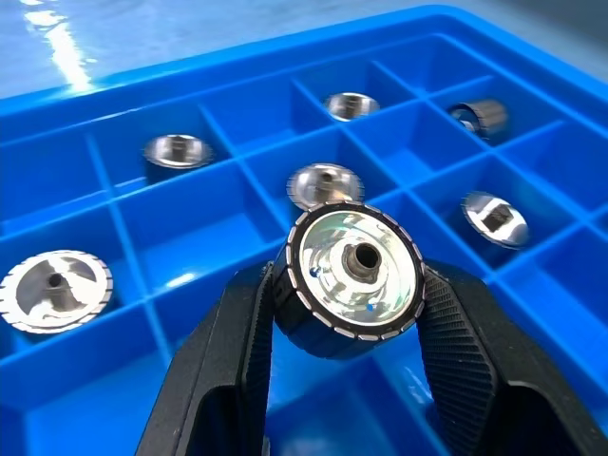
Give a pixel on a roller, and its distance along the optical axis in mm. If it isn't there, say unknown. (349, 275), 85 mm
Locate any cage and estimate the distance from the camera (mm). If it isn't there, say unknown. unknown
